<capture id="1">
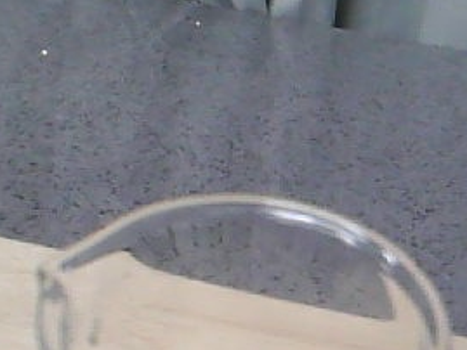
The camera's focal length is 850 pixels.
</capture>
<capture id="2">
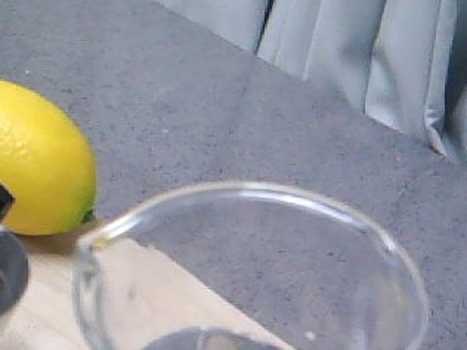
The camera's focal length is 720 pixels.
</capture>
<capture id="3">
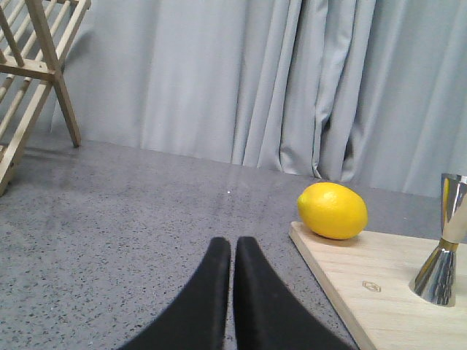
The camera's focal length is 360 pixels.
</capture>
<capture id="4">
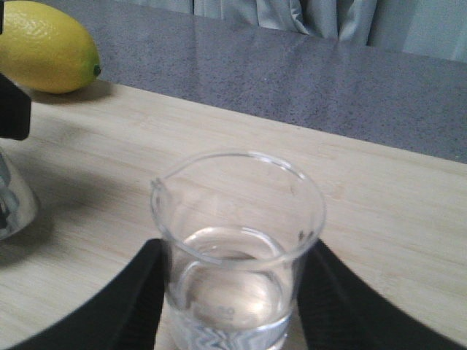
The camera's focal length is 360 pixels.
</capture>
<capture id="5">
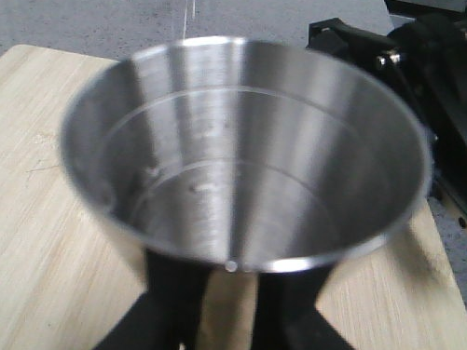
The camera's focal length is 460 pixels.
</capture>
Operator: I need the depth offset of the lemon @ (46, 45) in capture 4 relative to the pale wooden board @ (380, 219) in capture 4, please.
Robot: roughly 6.3 cm
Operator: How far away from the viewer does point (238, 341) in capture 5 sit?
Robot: roughly 7.9 cm
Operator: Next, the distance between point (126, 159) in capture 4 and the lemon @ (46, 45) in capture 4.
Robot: roughly 10.6 cm
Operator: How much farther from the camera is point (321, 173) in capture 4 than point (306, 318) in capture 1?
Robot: 8.2 cm
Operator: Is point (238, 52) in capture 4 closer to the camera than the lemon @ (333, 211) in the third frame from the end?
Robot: no
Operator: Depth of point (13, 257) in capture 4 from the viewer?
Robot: roughly 15.0 cm
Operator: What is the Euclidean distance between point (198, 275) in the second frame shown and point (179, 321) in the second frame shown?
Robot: roughly 1.2 cm
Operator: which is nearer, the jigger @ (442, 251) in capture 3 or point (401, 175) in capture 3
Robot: the jigger @ (442, 251) in capture 3
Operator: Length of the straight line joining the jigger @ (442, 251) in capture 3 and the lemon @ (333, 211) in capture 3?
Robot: roughly 10.8 cm
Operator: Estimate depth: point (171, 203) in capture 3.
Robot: roughly 49.3 cm
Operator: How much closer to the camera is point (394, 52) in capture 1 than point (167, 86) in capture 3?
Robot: 26.5 cm
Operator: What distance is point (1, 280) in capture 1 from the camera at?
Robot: roughly 22.0 cm
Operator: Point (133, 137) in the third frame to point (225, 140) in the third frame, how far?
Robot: roughly 19.5 cm
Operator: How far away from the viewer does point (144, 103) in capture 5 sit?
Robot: roughly 9.8 cm
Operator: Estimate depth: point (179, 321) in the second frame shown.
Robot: roughly 14.3 cm
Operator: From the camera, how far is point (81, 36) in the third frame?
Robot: roughly 69.2 cm
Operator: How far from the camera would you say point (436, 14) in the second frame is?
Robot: roughly 56.5 cm
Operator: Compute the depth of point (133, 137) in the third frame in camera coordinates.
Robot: roughly 76.0 cm
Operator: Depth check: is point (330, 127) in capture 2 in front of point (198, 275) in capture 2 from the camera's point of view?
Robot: no
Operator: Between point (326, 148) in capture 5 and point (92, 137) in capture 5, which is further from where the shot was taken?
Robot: point (326, 148) in capture 5
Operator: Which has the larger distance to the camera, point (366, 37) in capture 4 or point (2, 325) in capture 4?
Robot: point (366, 37) in capture 4
